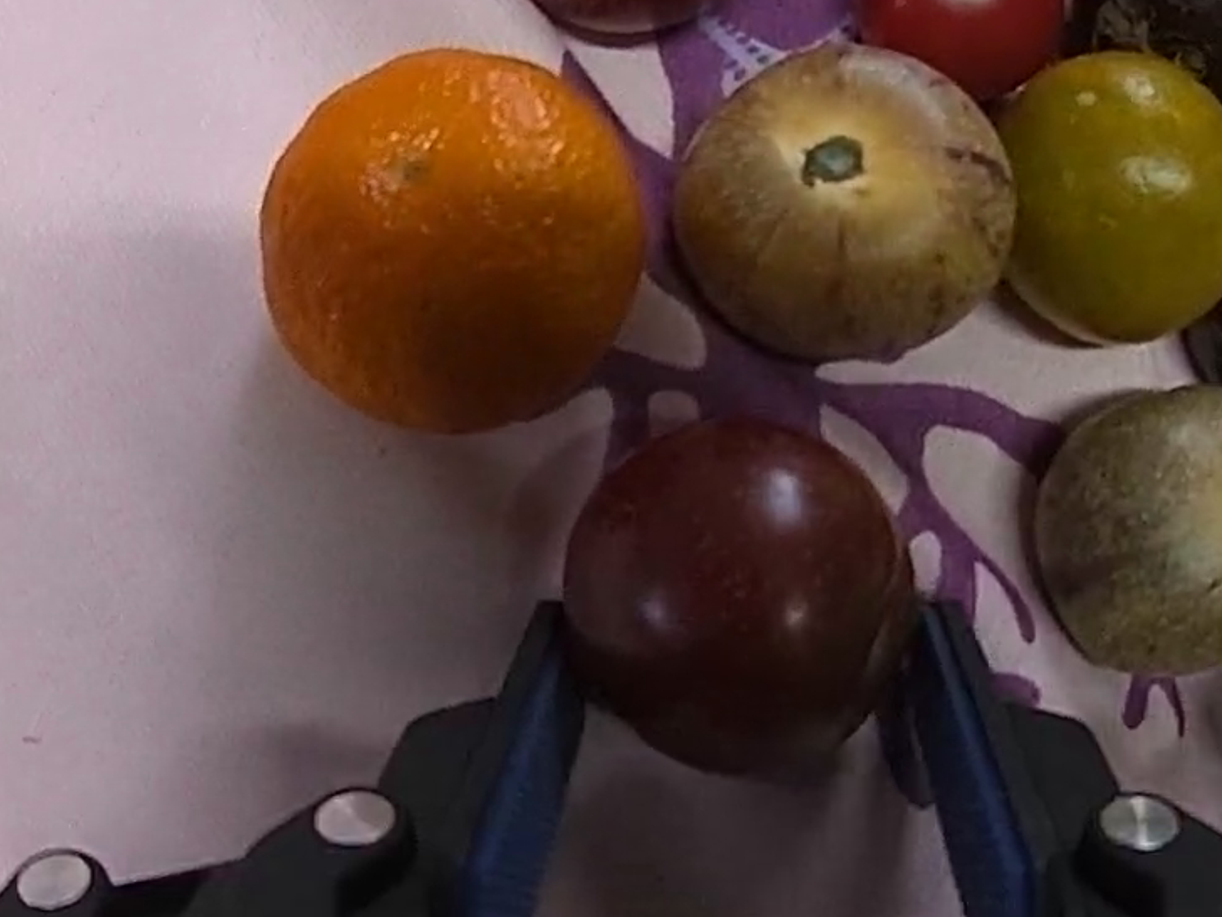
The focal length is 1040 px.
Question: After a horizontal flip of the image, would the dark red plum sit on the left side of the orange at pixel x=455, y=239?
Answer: yes

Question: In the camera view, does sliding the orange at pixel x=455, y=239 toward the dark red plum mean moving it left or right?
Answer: right

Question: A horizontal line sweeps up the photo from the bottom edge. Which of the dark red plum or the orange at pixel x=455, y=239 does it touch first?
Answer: the dark red plum

